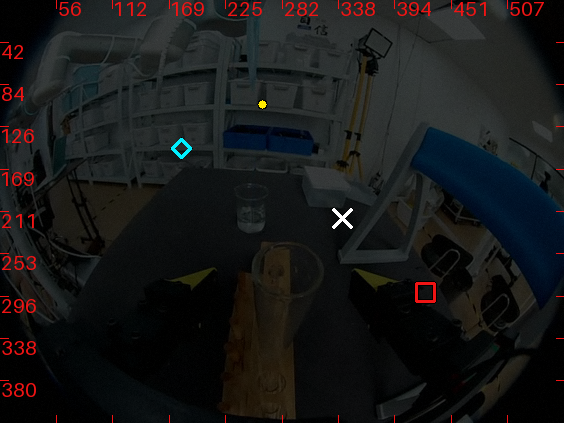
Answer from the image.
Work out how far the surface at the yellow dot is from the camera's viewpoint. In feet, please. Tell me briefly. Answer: Roughly 5.1 ft from the viewpoint.
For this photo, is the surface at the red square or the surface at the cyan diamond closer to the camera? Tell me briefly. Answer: The surface at the red square is the nearer one.
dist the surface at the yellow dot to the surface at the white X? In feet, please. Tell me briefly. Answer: They're about 5.0 ft apart.
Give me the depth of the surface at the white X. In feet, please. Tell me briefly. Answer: Maybe 1.5 ft.
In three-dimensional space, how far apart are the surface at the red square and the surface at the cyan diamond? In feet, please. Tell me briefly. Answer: It comes to 6.9 ft.
